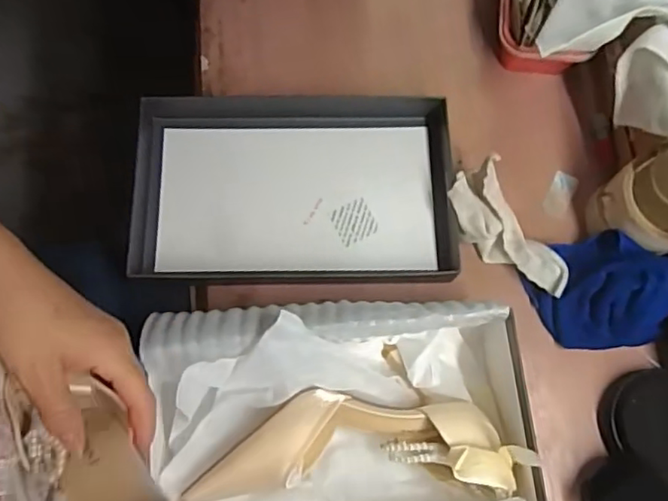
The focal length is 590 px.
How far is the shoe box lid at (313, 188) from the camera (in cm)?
58.9
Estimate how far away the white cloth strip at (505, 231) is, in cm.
56.3
